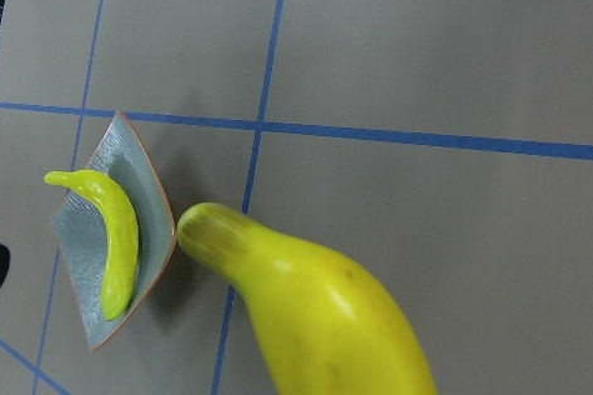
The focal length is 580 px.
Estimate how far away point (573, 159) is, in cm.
40.0
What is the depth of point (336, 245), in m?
0.53
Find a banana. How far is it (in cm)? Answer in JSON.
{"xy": [341, 350], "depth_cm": 18.5}
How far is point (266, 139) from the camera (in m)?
0.60
